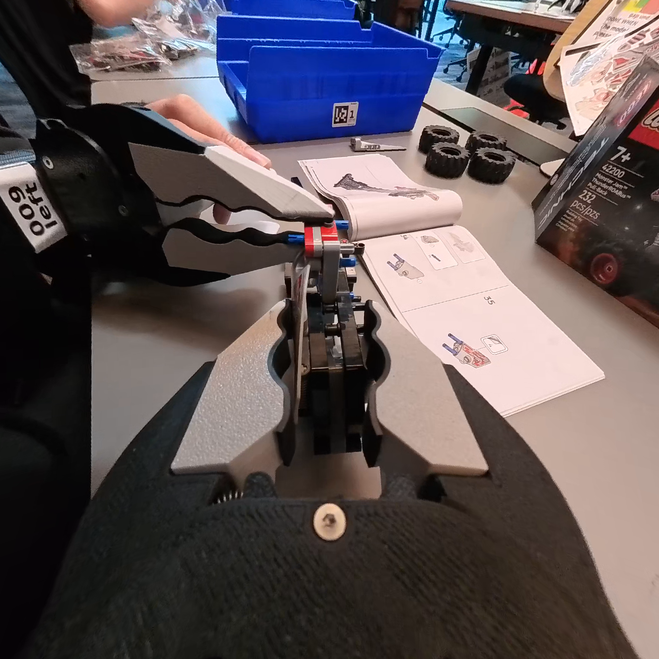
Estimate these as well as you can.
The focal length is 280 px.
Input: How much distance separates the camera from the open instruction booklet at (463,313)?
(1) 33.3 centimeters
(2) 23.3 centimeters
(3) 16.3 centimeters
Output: 2
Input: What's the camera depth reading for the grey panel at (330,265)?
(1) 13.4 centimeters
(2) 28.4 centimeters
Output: 1
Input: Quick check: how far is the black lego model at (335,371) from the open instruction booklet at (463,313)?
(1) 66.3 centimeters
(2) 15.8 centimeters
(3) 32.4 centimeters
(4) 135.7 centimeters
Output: 2
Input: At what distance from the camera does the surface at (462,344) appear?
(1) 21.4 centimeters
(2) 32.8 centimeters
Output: 1
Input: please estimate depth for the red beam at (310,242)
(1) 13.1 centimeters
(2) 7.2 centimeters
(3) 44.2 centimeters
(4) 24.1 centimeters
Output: 1
